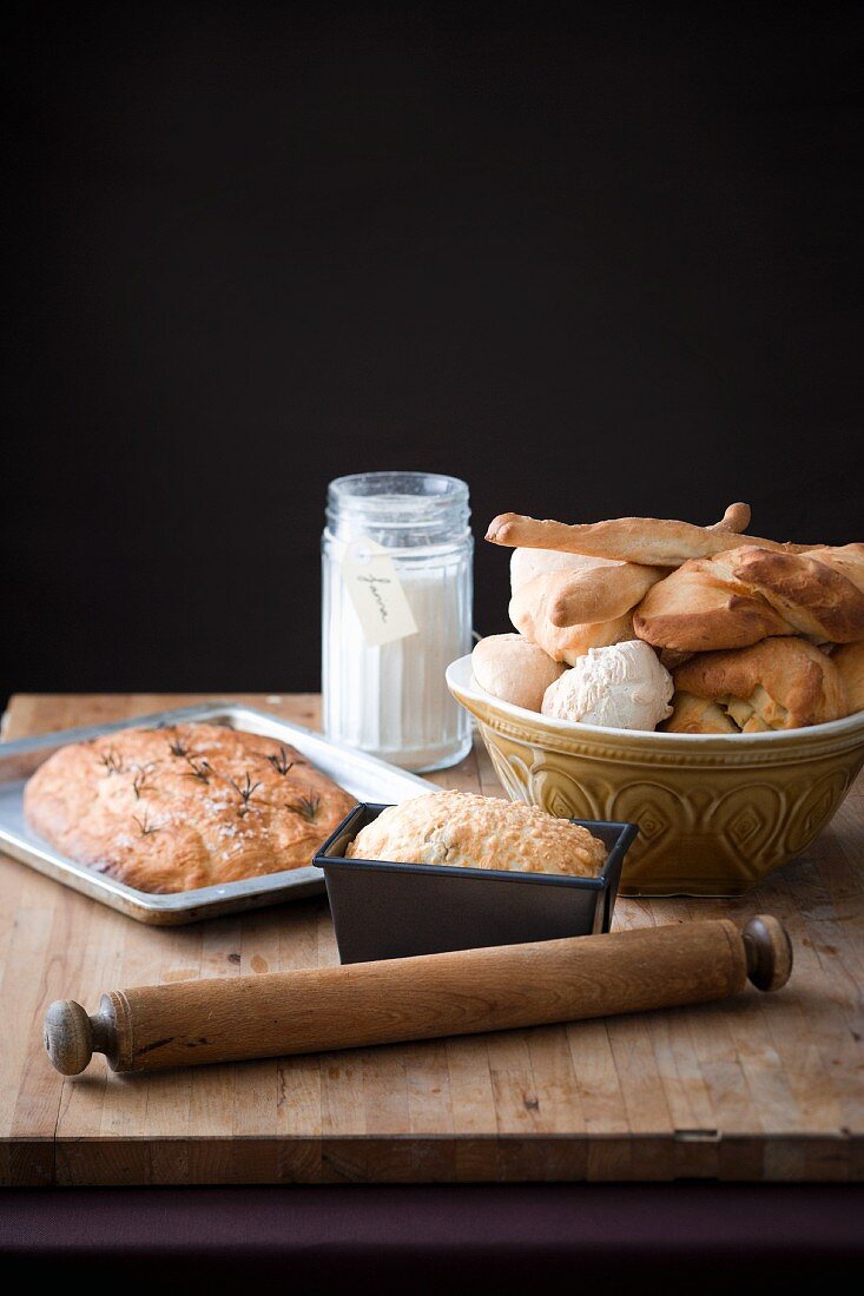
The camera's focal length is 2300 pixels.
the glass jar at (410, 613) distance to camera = 1.66 m
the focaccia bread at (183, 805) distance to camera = 1.47 m
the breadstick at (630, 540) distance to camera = 1.38 m
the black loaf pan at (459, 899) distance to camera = 1.26 m
